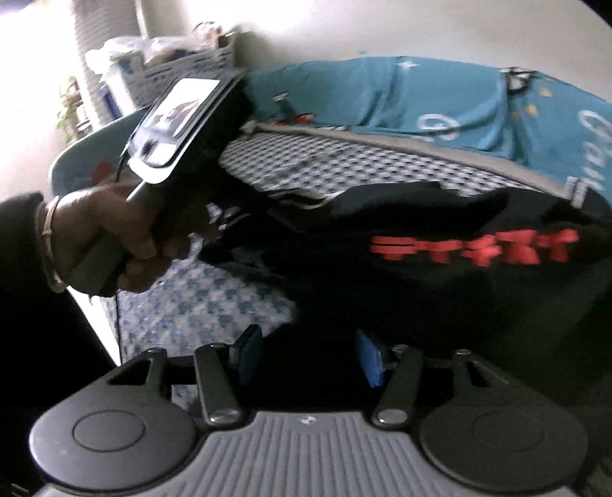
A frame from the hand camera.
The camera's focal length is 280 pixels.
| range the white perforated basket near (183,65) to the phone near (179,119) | 70.7 centimeters |
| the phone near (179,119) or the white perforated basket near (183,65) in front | The phone |
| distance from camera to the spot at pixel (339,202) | 31.4 centimeters |
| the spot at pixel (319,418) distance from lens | 5.7 centimeters |
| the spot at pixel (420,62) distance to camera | 39.4 centimeters |
